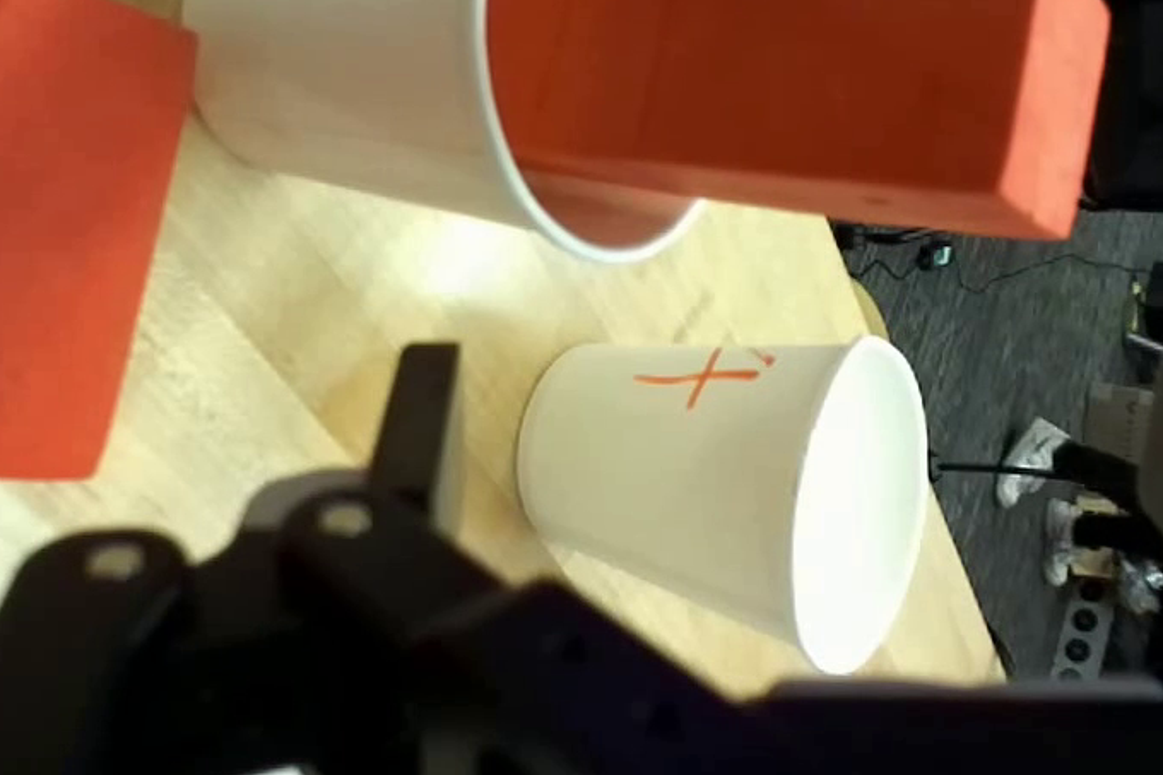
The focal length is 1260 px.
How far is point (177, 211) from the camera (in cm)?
25.3
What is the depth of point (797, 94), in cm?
18.0
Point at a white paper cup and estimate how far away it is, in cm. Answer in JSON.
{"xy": [719, 462], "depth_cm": 30.0}
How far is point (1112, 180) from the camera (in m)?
2.735
